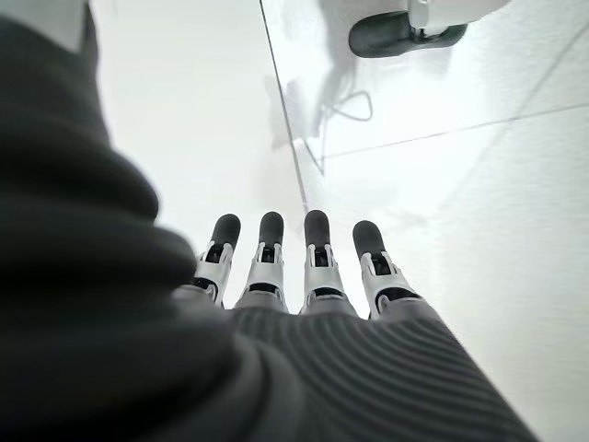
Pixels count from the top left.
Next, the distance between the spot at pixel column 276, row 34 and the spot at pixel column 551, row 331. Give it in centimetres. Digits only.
83

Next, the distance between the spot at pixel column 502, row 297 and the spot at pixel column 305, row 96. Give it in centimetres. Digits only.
58

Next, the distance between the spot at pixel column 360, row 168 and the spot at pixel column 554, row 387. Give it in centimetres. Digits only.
67

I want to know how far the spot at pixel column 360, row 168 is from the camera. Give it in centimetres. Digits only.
56

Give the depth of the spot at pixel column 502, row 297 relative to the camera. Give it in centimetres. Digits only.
57

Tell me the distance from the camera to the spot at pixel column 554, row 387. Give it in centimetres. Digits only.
60

